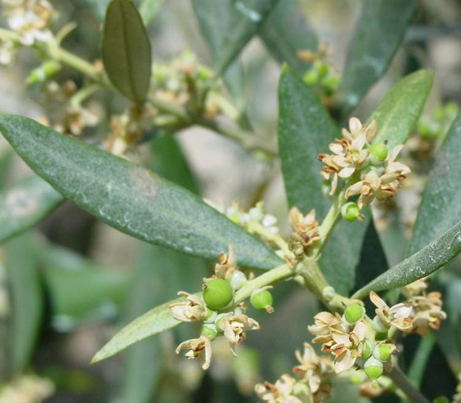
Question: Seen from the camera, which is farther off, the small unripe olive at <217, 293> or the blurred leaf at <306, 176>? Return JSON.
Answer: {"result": "blurred leaf"}

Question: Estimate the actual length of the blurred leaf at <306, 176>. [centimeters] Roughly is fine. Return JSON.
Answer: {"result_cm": 4}

